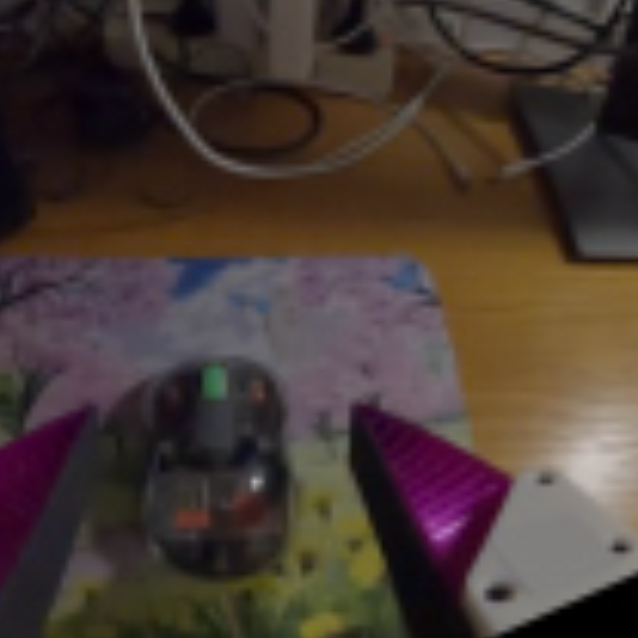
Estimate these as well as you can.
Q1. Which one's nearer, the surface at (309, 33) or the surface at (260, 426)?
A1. The surface at (260, 426) is closer.

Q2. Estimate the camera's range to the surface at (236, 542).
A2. It's about 17.9 cm away.

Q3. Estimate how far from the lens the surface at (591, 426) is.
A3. 25.4 cm, roughly.

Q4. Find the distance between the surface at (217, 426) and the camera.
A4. I'd say 19.4 cm.

